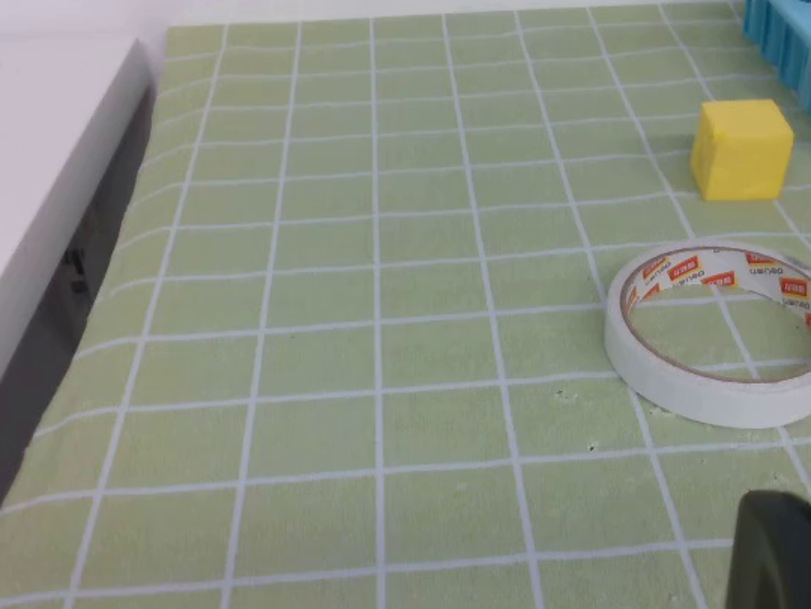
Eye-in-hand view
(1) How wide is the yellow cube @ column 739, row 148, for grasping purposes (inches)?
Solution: 1.9in
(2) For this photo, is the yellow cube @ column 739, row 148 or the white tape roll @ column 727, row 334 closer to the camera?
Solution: the white tape roll
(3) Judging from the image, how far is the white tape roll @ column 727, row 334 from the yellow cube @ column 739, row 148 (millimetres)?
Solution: 109mm
